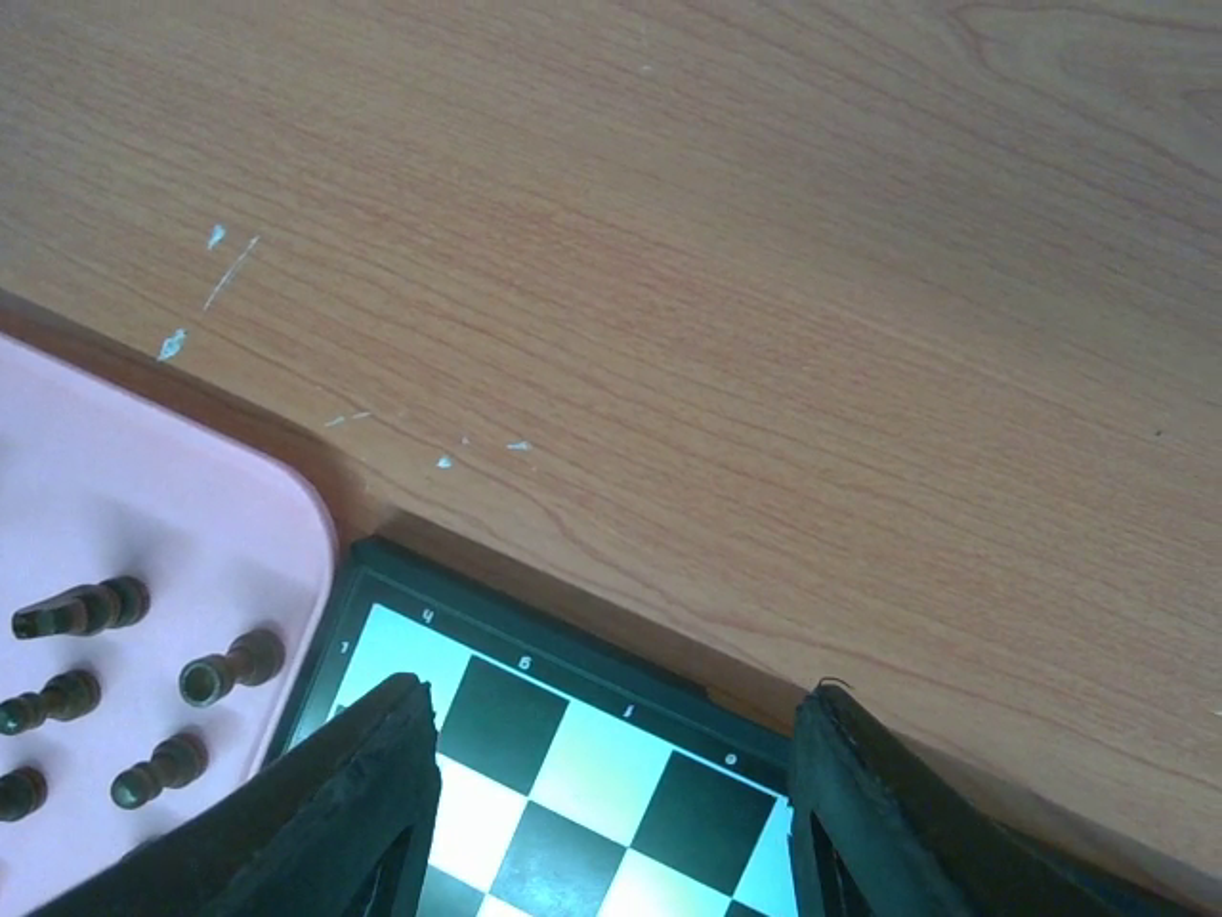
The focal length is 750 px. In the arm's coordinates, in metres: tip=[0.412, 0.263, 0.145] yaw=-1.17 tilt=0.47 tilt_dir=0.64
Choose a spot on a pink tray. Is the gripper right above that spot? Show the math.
Pink tray: at (117, 486)
Spot straight below the gripper: (674, 574)
Offset right in the image: about -0.183 m
Offset up in the image: about 0.024 m
Image right, in the arm's axes = (cos(yaw), sin(yaw)) = (cos(-1.17), sin(-1.17)) = (0.390, -0.921)
Image up, in the arm's axes = (-sin(yaw), cos(yaw)) = (0.921, 0.390)
Move = offset right * image right + offset up * image up = -0.183 * (0.390, -0.921) + 0.024 * (0.921, 0.390) = (-0.049, 0.178) m
Goal = tip + move = (0.412, 0.263) + (-0.049, 0.178) = (0.363, 0.441) m
Length of the move = sqrt((-0.049)^2 + 0.178^2) = 0.185 m
Lined up (within 0.02 m)? 0.185 >= 0.02, so no
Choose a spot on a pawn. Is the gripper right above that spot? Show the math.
Pawn: at (176, 765)
Spot straight below the gripper: (674, 574)
Offset right in the image: about -0.153 m
Offset up in the image: about -0.062 m
Image right, in the arm's axes = (cos(yaw), sin(yaw)) = (cos(-1.17), sin(-1.17)) = (0.390, -0.921)
Image up, in the arm's axes = (-sin(yaw), cos(yaw)) = (0.921, 0.390)
Move = offset right * image right + offset up * image up = -0.153 * (0.390, -0.921) + (-0.062) * (0.921, 0.390) = (-0.117, 0.117) m
Goal = tip + move = (0.412, 0.263) + (-0.117, 0.117) = (0.295, 0.380) m
Length of the move = sqrt((-0.117)^2 + 0.117^2) = 0.165 m
Lined up (within 0.02 m)? 0.165 >= 0.02, so no
